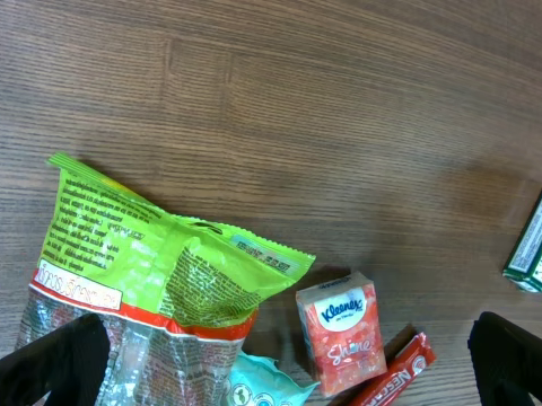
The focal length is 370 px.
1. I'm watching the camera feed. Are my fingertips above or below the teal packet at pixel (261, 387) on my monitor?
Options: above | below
above
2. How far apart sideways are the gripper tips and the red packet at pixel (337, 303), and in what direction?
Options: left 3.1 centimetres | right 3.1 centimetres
right 3.1 centimetres
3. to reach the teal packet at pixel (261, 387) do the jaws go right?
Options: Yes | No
No
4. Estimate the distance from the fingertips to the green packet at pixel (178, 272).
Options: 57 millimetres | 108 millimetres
108 millimetres
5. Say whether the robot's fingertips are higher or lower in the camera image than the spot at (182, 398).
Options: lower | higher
higher
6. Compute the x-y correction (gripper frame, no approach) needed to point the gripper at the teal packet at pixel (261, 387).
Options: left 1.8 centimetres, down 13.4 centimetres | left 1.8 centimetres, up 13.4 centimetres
left 1.8 centimetres, down 13.4 centimetres
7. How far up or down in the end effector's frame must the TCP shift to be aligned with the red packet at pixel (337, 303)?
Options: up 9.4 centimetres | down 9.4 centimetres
down 9.4 centimetres
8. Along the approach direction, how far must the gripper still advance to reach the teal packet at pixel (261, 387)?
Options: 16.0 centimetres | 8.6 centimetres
8.6 centimetres
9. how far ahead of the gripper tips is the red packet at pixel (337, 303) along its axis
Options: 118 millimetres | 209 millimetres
118 millimetres
